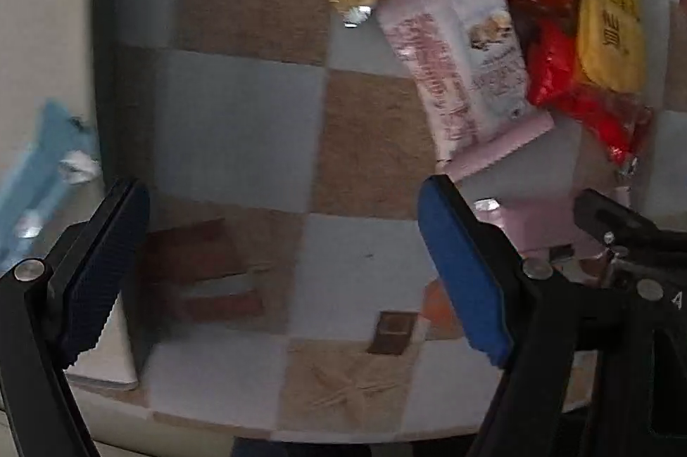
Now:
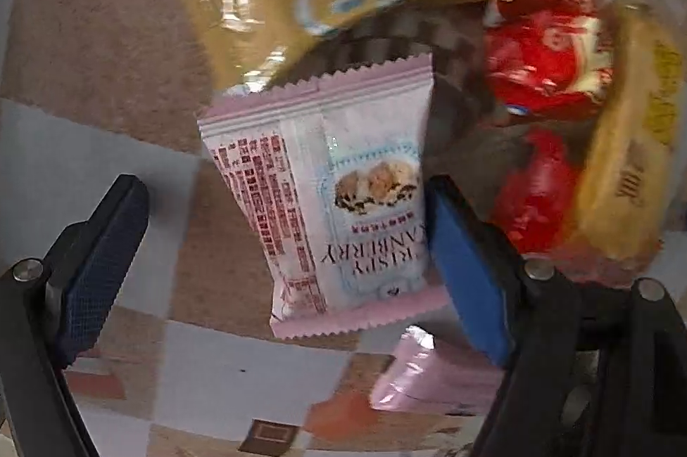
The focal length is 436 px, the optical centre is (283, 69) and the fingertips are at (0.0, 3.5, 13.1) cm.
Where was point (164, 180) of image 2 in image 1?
[300, 91]
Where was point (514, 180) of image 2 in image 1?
[534, 50]
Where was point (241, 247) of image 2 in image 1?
[364, 131]
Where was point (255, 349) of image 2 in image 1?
[379, 229]
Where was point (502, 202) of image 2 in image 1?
[530, 63]
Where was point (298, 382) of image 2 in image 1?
[415, 260]
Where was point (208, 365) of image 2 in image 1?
[339, 257]
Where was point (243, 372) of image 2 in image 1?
[370, 258]
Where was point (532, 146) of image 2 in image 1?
[540, 27]
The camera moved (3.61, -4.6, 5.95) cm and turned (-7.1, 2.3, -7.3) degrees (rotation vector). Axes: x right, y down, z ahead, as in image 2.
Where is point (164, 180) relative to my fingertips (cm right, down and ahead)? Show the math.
Match in image 1: (300, 91)
Lens distortion: small
Without the rotation = (300, 91) rotated by (7.1, -2.3, 7.3) degrees = (283, 38)
Disparity in y = 38 − 180 = -142 px
Pixels from centre = 38 − 69 = -31 px
Depth = (focal length × move down − pixels from centre × move ahead) ÷ disparity = (436 × (-4.6) − (-31) × 5.95) ÷ (-142) = (-2005.6 − (-184.45)) ÷ (-142) = -1821.15 ÷ (-142) = 12.8 cm
Right of the camera ≈ -3.7 cm
Down from the camera ≈ 3.5 cm
Offset = (right, down, depth) − fingertips = (-3.7, 3.5, 12.8) − (0.0, 3.5, 13.1) = (-3.7, 0.0, -0.3) cm
Would the fingertips close on that exact spot? maybe
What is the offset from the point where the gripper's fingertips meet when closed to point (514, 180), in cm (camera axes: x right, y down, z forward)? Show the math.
Match in image 1: (534, 50)
Lens distortion: too large to triangulate
Depth ≈ 11.4 cm
Right of the camera ≈ 6.9 cm
Down from the camera ≈ 3.3 cm
Offset = (right, down, depth) − fingertips = (6.9, 3.3, 11.4) − (0.0, 3.5, 13.1) = (6.9, -0.2, -1.7) cm
Would the fingertips close on that exact spot? no
